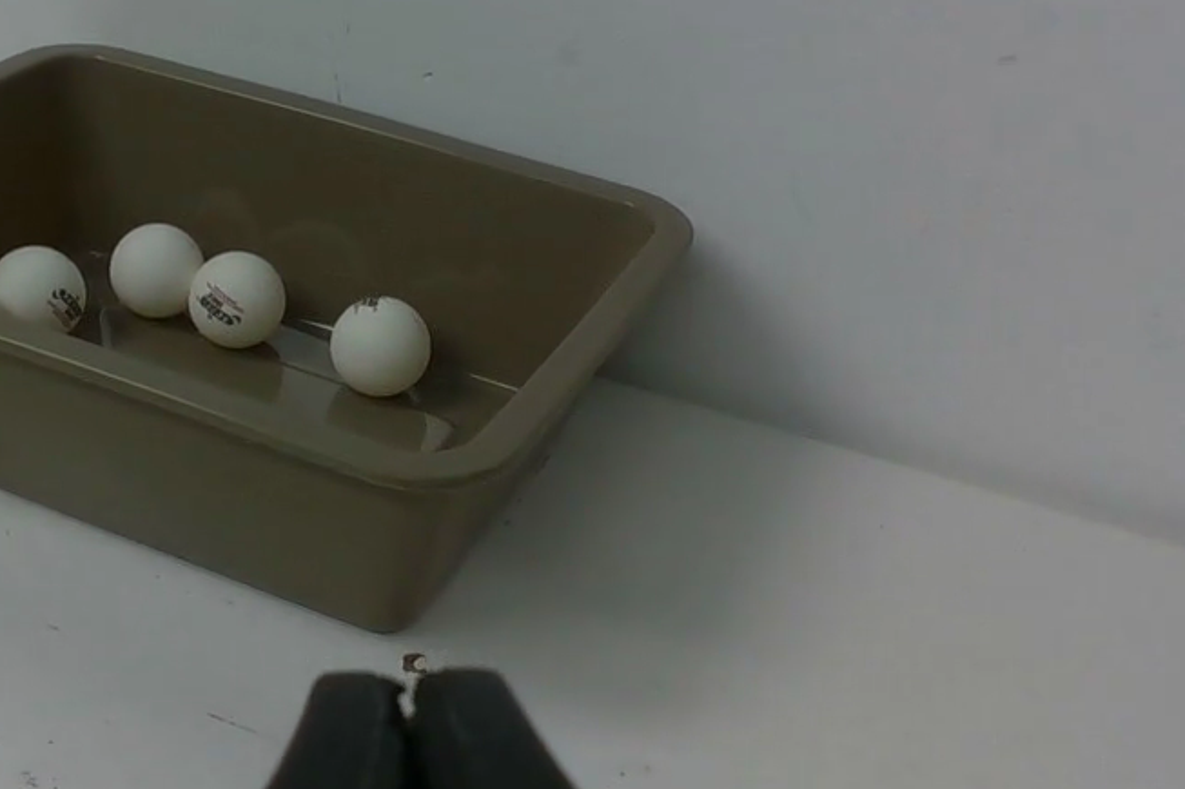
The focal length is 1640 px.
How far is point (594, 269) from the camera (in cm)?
64.5
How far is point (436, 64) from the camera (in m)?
0.672
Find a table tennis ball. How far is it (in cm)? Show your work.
Location: (238, 287)
Opposite edges: (187, 299), (285, 299)
Size in the image = 285 − 187 = 98 px
True size ≈ 4.0 cm
Depth = focal length × true size ÷ size in the image = 1640 × 4.0 ÷ 98 = 66.9 cm
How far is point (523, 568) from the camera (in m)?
0.581
